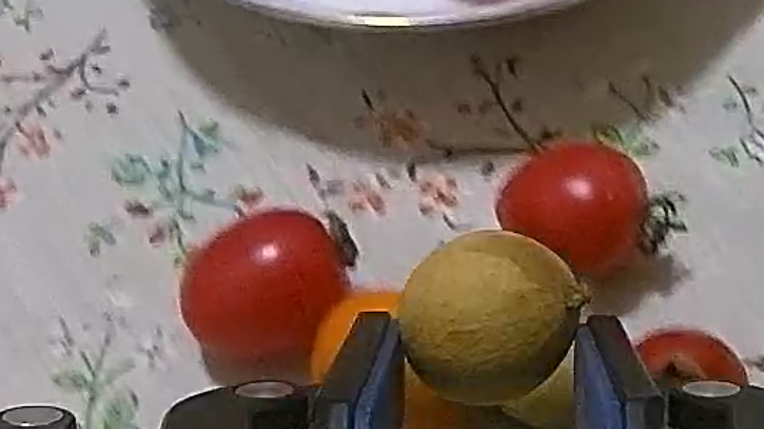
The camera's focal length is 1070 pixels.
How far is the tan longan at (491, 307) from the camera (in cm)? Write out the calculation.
Real size ~ 2.5 cm
Edges: (453, 403), (520, 235)
Size in the image = sqrt((520 - 453)**2 + (403 - 235)**2) = 181 px
Distance from the camera = focal length * real size / size in the image = 1070 * 2.5 / 181 = 14.8 cm
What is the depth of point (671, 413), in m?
0.112
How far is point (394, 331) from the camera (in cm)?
13.9
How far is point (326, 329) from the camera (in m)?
0.193
